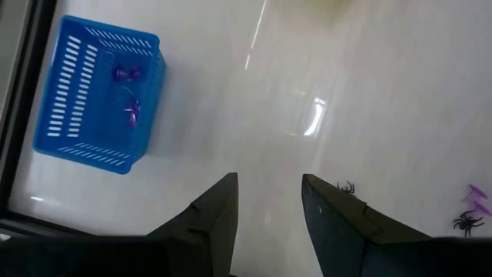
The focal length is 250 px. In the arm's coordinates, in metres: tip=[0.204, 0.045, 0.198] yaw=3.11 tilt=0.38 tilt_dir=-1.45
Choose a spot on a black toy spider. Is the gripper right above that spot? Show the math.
Black toy spider: at (465, 222)
Going straight down, the gripper lands at: (266, 161)
Gap right in the picture ≈ 0.241 m
Gap up in the picture ≈ -0.074 m
Picture right, in the arm's axes = (cos(yaw), sin(yaw)) = (cos(3.11), sin(3.11)) = (-1.000, 0.032)
Picture up, in the arm's axes = (-sin(yaw), cos(yaw)) = (-0.032, -1.000)
Move = gap right · picture right + gap up · picture up = 0.241 · (-1.000, 0.032) + (-0.074) · (-0.032, -1.000) = (-0.239, 0.082) m
Goal = tip + move = (0.204, 0.045) + (-0.239, 0.082) = (-0.035, 0.127) m
Length of the move = √((-0.239)² + 0.082²) = 0.253 m
Lined up (within 0.02 m)? 0.253 ≥ 0.02, so no
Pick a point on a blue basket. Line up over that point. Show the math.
Blue basket: at (88, 135)
Going straight down, the gripper lands at: (266, 161)
Gap right in the picture ≈ -0.230 m
Gap up in the picture ≈ 0.033 m
Picture right, in the arm's axes = (cos(yaw), sin(yaw)) = (cos(3.11), sin(3.11)) = (-1.000, 0.032)
Picture up, in the arm's axes = (-sin(yaw), cos(yaw)) = (-0.032, -1.000)
Move = gap right · picture right + gap up · picture up = -0.230 · (-1.000, 0.032) + 0.033 · (-0.032, -1.000) = (0.229, -0.040) m
Goal = tip + move = (0.204, 0.045) + (0.229, -0.040) = (0.433, 0.005) m
Length of the move = √(0.229² + (-0.040)²) = 0.232 m
Lined up to begin with (within 0.02 m)? 0.232 ≥ 0.02, so no
